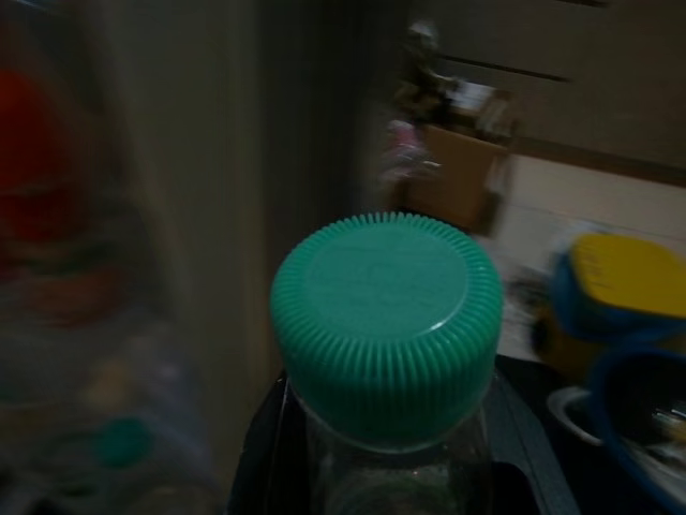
Any idea how far the spot at [377, 220] is from the teal cap at pixel [386, 323]?
1: 2.2 cm
2: 10.1 cm
3: 1.0 cm
4: 4.7 cm
Answer: 1
Work out how far the spot at [367, 339] is from the camera's viewpoint.
1: 3.2 cm
2: 5.8 cm
Answer: 2
Depth-wise, which is further back, the spot at [377, 220] or the spot at [552, 287]?
1: the spot at [552, 287]
2: the spot at [377, 220]
Answer: 1
Measure the spot at [552, 287] to the spot at [331, 248], straight line.
1: 94.6 cm
2: 51.5 cm
Answer: 1
Depth to the spot at [396, 443], please.
1: 3.6 cm
2: 10.8 cm
3: 6.3 cm
Answer: 3
Need depth of the teal cap at pixel [386, 323] from the camera.
1: 3.8 cm
2: 2.5 cm
3: 5.9 cm
4: 1.6 cm
Answer: 3
